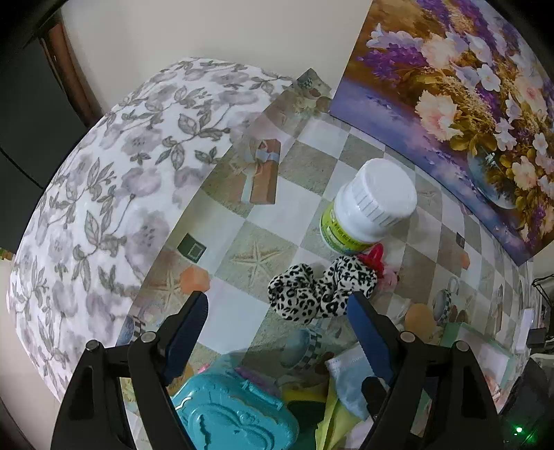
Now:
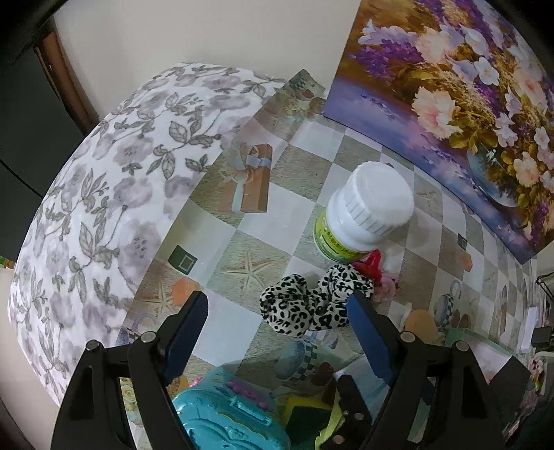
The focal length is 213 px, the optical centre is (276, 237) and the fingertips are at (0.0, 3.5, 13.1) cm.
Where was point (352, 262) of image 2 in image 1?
[356, 254]
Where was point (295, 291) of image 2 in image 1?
[303, 279]
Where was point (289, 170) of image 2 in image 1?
[297, 165]
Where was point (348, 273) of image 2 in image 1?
[353, 264]
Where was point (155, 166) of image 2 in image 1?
[165, 157]
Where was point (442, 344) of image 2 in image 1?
[441, 341]
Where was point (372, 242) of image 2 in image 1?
[377, 233]
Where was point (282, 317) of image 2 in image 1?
[290, 305]
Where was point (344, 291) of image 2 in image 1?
[350, 280]
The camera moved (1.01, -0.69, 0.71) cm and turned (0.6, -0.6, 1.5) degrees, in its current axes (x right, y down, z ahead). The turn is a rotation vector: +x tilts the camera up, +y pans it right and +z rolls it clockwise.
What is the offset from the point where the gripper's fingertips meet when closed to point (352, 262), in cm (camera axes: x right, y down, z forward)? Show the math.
Match in image 1: (356, 254)
Lens distortion: small
With the camera's turn undone = (356, 254) rotated by (-0.6, 0.6, -1.5) degrees = (359, 254)
Parallax in y = 254 − 262 = -8 px, too small to triangulate
Depth by eye ≈ 19.1 cm
Right of the camera ≈ 7.2 cm
Down from the camera ≈ 2.3 cm
Offset = (right, down, depth) − fingertips = (7.2, 2.3, 19.1) − (0.0, 3.5, 13.1) = (7.2, -1.2, 6.0) cm
If I closed now, would that point be between the fingertips? no
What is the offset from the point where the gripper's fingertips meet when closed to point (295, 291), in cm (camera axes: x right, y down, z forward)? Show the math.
Match in image 1: (303, 279)
Lens distortion: small
With the camera's turn undone = (303, 279) rotated by (-0.6, 0.6, -1.5) degrees = (306, 281)
Parallax in x = 306 − 295 = 11 px
Pixels from centre = 306 − 276 = 30 px
Depth = (focal length × move right − pixels from centre × move ahead) / parallax = (213 × 1.01 − 30 × 0.71) / 11 = (215.13 − 21.3) / 11 = 193.83 / 11 = 17.6 cm
Right of the camera = (x − centre x) × depth / focal length = (295 − 276) × 17.6 / 213 = 1.6 cm
Down from the camera = (y − centre y) × depth / focal length = (291 − 237) × 17.6 / 213 = 4.5 cm
Offset = (right, down, depth) − fingertips = (1.6, 4.5, 17.6) − (0.0, 3.5, 13.1) = (1.6, 1.0, 4.5) cm
If I closed now, would that point be between the fingertips? no
